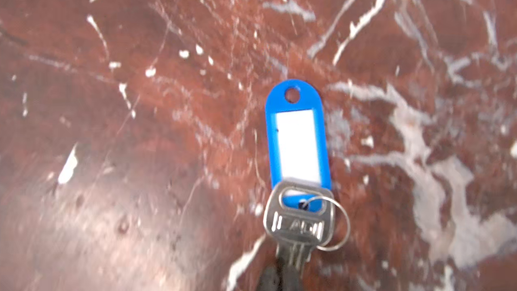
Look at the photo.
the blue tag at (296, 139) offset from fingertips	9 mm to the right, then 35 mm up, then 29 mm forward
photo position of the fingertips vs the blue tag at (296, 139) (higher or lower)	lower
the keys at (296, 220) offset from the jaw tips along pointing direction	11 mm
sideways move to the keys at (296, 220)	9 mm to the right
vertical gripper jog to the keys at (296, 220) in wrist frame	14 mm up
